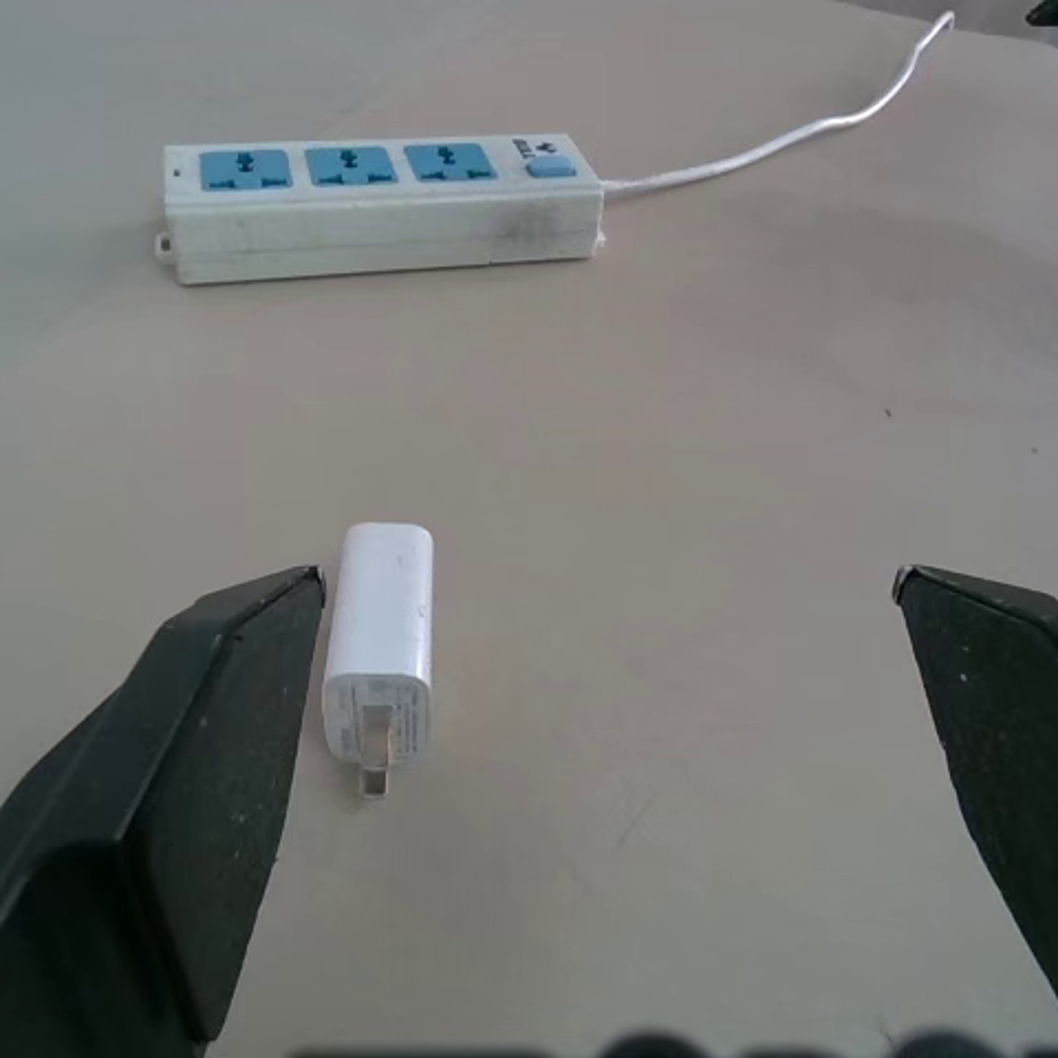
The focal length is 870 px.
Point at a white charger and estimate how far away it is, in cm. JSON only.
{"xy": [378, 684], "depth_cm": 19.2}
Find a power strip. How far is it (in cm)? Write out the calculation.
Location: (254, 210)
Endpoints: (167, 215), (603, 200)
Apparent span = √((603 − 167)² + (215 − 200)²) = 436 px
Actual span ≈ 17.1 cm
Depth = focal length × actual span / apparent span = 870 × 17.1 / 436 = 34.1 cm
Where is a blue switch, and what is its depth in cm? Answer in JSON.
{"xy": [543, 166], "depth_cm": 35.7}
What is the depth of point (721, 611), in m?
0.258
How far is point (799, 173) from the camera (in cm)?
46.5
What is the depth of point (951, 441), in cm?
32.4
